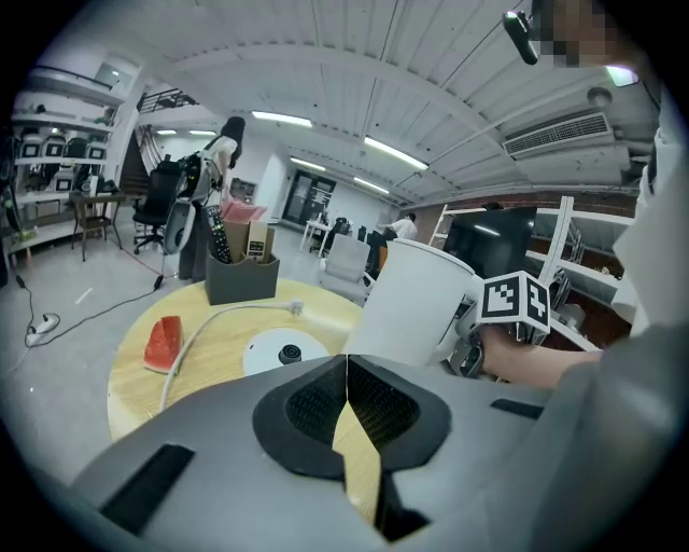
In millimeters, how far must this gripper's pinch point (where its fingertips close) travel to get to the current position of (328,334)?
264

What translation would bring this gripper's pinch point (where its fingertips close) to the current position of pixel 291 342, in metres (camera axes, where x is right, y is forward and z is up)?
(-0.104, 0.158, -0.065)

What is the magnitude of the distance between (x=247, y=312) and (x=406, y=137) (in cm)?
352.5

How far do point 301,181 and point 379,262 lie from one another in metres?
4.472

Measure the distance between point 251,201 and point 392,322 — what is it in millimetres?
5307

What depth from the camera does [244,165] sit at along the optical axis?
3712 millimetres

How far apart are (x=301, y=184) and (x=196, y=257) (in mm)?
4708

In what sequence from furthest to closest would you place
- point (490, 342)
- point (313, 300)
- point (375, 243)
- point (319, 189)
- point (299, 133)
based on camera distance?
point (319, 189), point (299, 133), point (375, 243), point (313, 300), point (490, 342)

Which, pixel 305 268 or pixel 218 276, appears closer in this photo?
pixel 218 276

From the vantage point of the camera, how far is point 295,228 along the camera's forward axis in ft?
17.268

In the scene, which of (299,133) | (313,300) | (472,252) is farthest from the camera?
(299,133)

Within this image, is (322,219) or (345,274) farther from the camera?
(322,219)

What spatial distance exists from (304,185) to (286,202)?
2.647 feet

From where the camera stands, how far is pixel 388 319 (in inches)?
8.08

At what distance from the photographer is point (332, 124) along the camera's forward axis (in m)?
2.677

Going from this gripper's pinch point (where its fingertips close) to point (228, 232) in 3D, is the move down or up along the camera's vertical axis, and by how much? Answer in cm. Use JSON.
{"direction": "up", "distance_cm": 14.7}

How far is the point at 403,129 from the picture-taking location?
2.146m

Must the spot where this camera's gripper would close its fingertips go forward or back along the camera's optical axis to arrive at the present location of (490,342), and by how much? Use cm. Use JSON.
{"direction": "forward", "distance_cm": 5.6}

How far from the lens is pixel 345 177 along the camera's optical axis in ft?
15.786

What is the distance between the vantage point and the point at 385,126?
223.2cm

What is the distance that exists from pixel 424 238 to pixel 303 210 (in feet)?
12.725

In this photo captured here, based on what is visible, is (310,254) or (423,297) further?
(310,254)

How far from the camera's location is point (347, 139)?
115.93 inches

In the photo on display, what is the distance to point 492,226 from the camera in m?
1.185

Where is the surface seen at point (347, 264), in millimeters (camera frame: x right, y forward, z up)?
(20, 1853, 123)

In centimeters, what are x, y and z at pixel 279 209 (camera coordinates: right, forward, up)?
(-234.2, 531.5, 233.4)

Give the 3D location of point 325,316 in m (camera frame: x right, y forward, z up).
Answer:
(-0.053, 0.423, -0.109)
